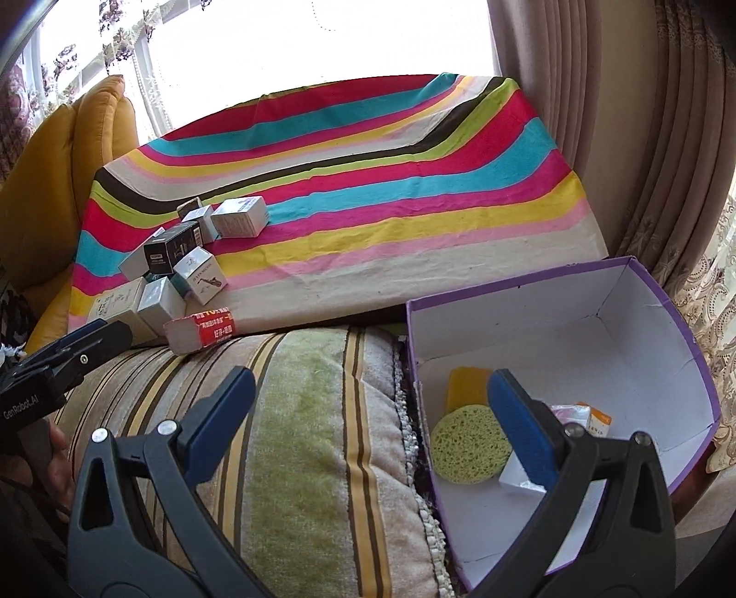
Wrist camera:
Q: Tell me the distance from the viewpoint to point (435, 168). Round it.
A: 43 cm
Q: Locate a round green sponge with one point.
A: (464, 446)
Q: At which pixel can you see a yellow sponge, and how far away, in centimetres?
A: (464, 383), 26 cm
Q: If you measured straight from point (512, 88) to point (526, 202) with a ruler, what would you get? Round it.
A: 22 cm
